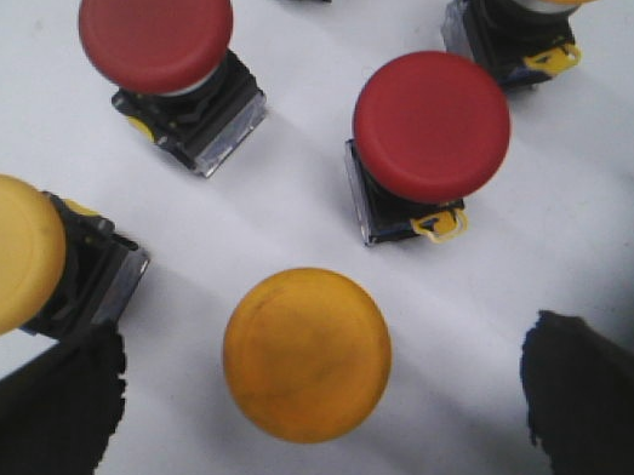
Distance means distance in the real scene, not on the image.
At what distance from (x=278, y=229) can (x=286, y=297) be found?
0.264ft

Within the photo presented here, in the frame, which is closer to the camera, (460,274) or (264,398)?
(264,398)

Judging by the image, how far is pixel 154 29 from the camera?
145 millimetres

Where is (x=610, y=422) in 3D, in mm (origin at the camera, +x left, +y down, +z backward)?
(-40, 25, -82)

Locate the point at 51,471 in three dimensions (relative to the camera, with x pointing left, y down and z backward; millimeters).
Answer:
(35, 31, -81)

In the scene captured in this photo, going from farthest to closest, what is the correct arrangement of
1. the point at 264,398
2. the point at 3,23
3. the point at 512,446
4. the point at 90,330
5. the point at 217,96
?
the point at 3,23, the point at 512,446, the point at 217,96, the point at 264,398, the point at 90,330

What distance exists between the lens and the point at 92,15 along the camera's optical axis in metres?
0.146

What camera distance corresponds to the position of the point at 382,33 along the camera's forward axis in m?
0.226

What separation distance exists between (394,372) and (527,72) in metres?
0.109

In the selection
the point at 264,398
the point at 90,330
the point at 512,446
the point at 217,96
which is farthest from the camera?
the point at 512,446

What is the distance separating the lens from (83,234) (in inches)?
6.82

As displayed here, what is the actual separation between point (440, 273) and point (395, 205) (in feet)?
0.150

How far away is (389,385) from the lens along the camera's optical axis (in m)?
0.203

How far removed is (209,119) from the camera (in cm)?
18.1

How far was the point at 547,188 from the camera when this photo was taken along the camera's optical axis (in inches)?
8.49

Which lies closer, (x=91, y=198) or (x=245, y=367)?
(x=245, y=367)

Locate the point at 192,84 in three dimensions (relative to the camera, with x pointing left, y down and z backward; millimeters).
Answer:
(31, -38, -147)

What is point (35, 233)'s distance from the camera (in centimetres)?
13.6

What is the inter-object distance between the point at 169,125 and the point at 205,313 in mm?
67

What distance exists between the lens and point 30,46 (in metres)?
0.224

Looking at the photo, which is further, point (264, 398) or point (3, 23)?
point (3, 23)

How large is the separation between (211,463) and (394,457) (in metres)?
0.060

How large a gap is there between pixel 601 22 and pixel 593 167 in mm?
59
